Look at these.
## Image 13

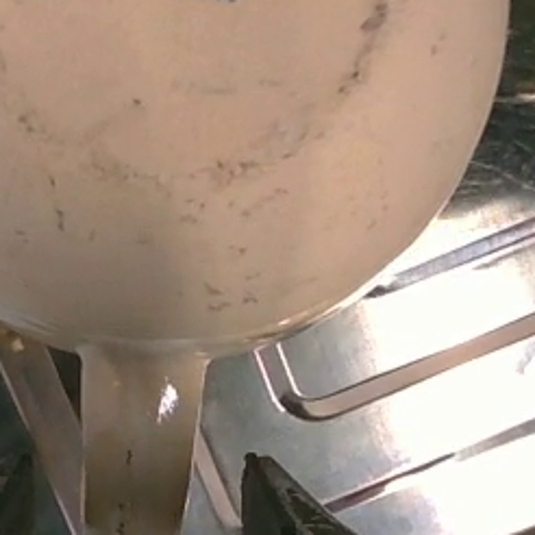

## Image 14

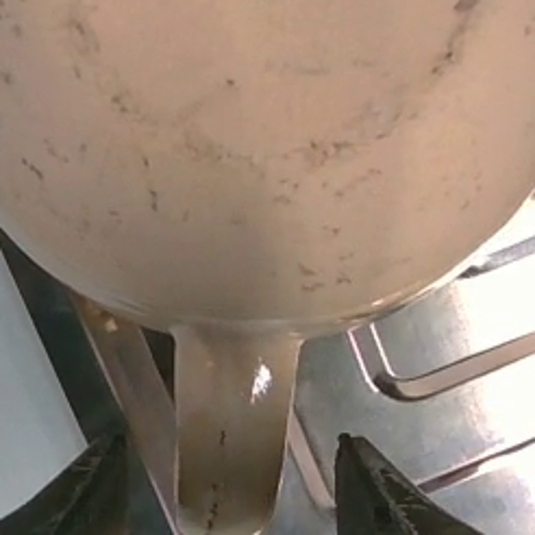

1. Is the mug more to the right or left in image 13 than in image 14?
Left.
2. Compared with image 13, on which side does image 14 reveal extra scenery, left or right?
Left.
